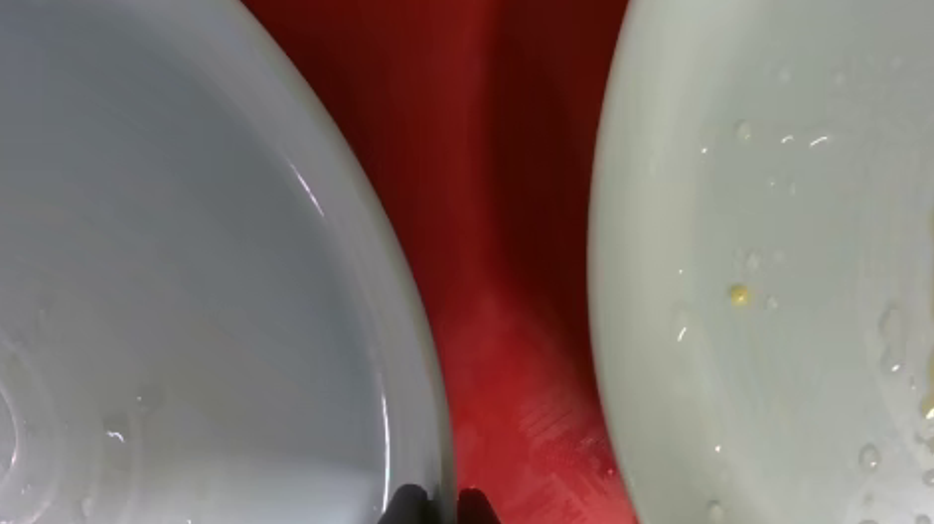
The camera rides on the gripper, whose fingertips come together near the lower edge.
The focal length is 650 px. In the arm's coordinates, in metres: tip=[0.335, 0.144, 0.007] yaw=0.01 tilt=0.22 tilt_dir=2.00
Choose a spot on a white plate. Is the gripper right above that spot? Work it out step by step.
White plate: pixel (130, 405)
Spot straight below the gripper: (444, 482)
Error right in the picture ≈ -0.053 m
Error up in the picture ≈ 0.012 m
Picture right, in the arm's axes = (cos(yaw), sin(yaw)) = (cos(0.01), sin(0.01)) = (1.000, 0.010)
Picture up, in the arm's axes = (-sin(yaw), cos(yaw)) = (-0.010, 1.000)
Move = error right * picture right + error up * picture up = -0.053 * (1.000, 0.010) + 0.012 * (-0.010, 1.000) = (-0.053, 0.011) m
New position = tip + move = (0.335, 0.144) + (-0.053, 0.011) = (0.282, 0.155) m
Distance to move = sqrt((-0.053)^2 + 0.011^2) = 0.054 m
Lined up (within 0.02 m)? 0.054 >= 0.02, so no
